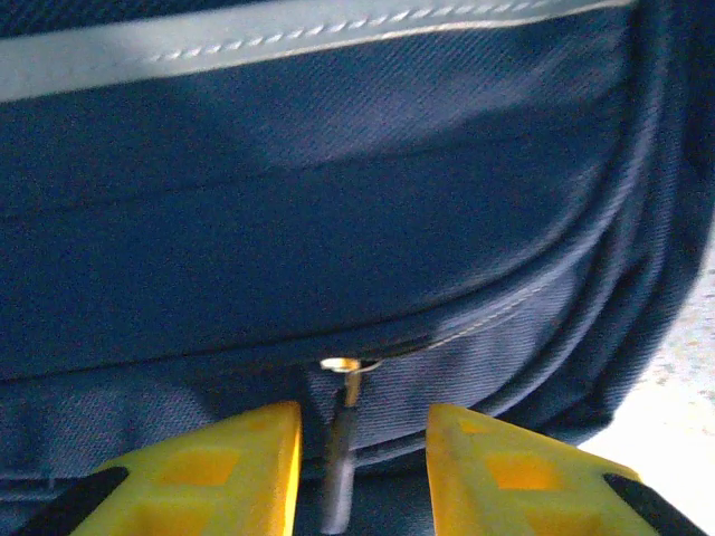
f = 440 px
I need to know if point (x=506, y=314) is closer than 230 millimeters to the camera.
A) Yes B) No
A
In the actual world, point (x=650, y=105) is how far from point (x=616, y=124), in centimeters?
0.8 centimeters
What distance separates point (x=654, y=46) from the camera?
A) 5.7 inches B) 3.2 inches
B
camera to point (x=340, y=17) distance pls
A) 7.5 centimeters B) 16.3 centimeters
A
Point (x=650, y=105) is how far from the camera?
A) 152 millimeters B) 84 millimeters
B
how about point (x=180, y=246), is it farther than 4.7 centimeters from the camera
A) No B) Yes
B
